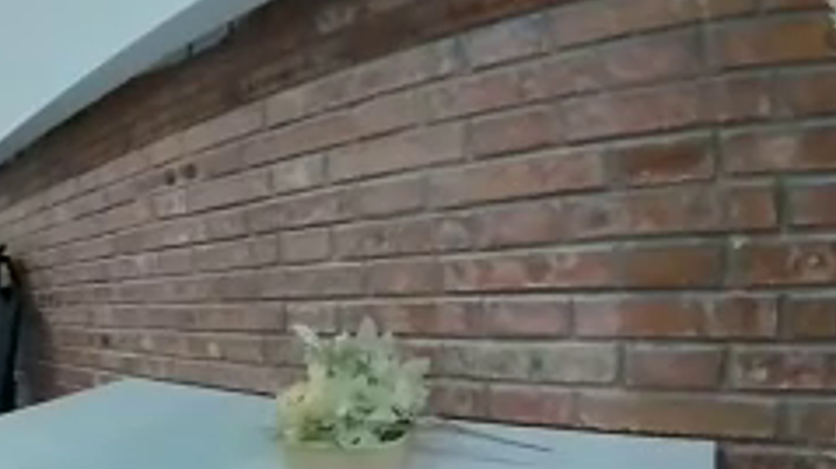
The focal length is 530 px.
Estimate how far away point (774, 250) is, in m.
0.484
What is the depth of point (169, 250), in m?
1.058
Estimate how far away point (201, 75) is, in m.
0.942
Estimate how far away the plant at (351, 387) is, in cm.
63.7
